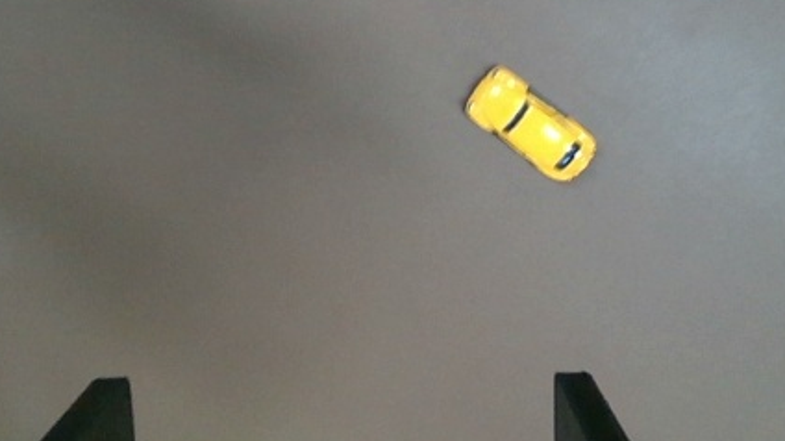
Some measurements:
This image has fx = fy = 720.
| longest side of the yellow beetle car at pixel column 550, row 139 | 0.103 metres. |
